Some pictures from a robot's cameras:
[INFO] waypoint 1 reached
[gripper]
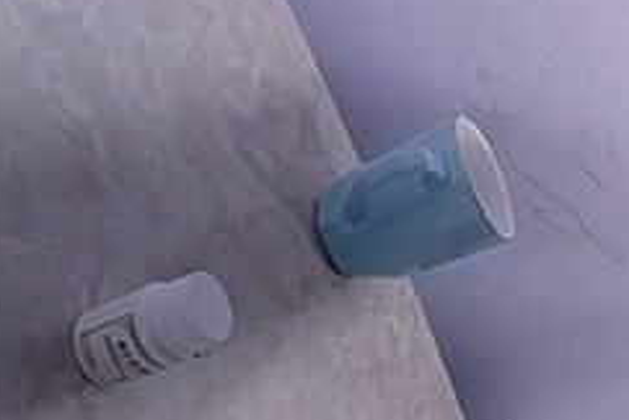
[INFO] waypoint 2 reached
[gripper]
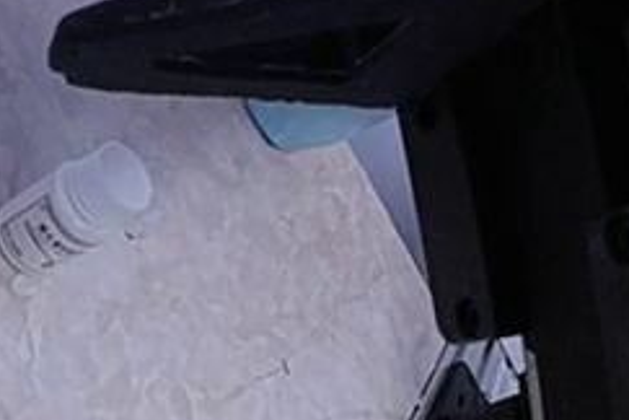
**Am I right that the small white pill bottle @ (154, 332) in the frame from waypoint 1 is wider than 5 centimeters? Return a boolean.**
false

